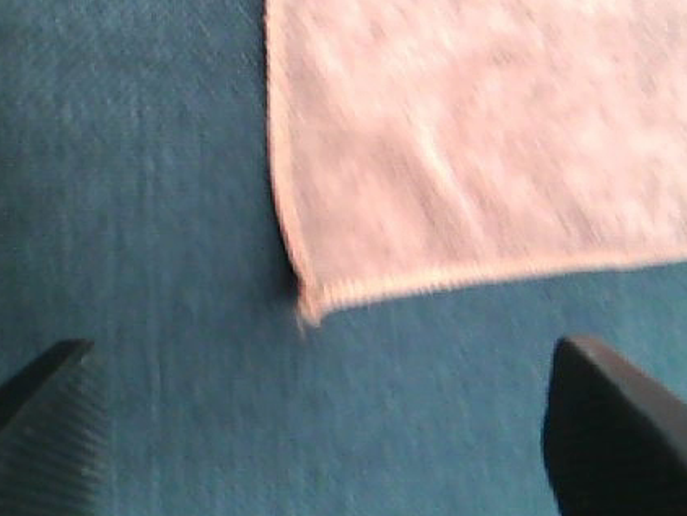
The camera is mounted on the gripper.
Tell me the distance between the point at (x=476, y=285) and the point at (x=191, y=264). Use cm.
Approximately 9.5 cm

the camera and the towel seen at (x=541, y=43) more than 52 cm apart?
No

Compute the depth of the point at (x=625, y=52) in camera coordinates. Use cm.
Approximately 28.5 cm

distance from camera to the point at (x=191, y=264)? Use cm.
Approximately 18.4 cm

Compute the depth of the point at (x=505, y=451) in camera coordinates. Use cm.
Approximately 25.3 cm

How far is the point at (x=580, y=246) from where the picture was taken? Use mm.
Approximately 270 mm

